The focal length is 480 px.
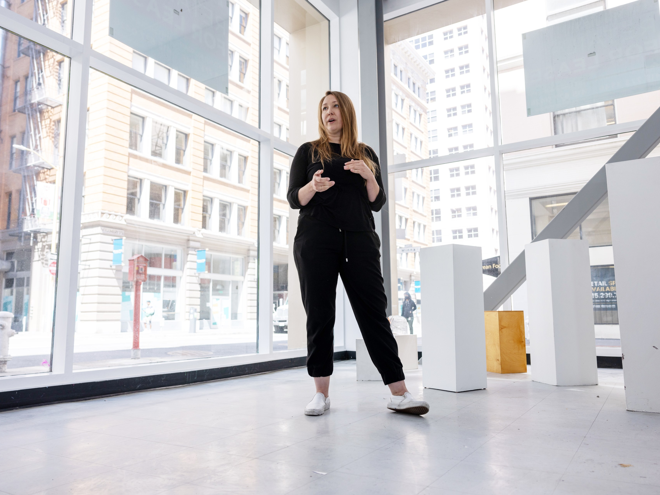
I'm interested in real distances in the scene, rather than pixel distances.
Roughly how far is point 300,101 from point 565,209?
8.92ft

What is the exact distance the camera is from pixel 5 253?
2.44 meters

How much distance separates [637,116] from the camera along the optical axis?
392 centimetres

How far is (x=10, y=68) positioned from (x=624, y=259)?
305 centimetres

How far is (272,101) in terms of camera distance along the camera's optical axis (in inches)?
160

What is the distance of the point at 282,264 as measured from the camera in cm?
419

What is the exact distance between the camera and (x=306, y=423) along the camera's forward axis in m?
1.75

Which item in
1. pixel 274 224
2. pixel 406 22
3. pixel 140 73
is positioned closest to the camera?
pixel 140 73

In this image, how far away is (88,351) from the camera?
2.76 meters

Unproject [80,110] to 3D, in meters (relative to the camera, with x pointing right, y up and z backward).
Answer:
(-1.34, 0.73, -2.60)

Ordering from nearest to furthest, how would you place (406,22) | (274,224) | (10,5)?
1. (10,5)
2. (274,224)
3. (406,22)

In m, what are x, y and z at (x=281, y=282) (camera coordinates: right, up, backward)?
(-0.41, -0.30, -4.15)

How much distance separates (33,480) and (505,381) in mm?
2437

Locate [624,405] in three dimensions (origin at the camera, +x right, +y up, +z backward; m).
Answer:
(1.23, -0.66, -2.02)

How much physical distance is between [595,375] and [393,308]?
2.04 meters

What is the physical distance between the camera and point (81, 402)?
2335mm

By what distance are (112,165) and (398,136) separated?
2.92 meters

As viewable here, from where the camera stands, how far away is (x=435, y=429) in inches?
63.9

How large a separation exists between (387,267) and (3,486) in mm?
3284

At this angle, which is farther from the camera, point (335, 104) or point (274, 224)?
point (274, 224)

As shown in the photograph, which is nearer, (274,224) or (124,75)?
(124,75)

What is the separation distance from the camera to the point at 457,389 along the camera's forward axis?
8.00 ft

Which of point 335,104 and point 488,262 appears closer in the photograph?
point 335,104
